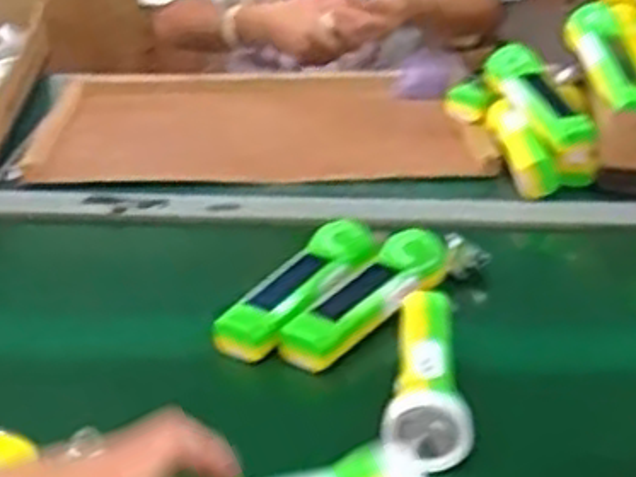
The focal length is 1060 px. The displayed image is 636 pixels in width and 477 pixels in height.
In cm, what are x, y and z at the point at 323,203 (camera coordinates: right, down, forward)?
(0.4, -3.3, 102.2)

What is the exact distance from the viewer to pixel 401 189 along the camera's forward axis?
3.441ft

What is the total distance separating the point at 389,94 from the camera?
1268mm

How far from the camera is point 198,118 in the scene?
1204mm

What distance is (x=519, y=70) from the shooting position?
43.92 inches

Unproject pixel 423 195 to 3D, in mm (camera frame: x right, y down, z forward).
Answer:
(102, -41, 1042)

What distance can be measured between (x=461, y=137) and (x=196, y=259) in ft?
1.056

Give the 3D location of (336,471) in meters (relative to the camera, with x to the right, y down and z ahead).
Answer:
(0.008, 0.109, 0.488)

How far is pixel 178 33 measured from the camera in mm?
1666

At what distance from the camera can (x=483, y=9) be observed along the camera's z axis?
1576mm

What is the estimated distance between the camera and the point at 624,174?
1.027 m

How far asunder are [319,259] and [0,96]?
42.8cm

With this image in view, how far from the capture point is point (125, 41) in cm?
187.1

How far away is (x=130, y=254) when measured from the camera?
40.65 inches
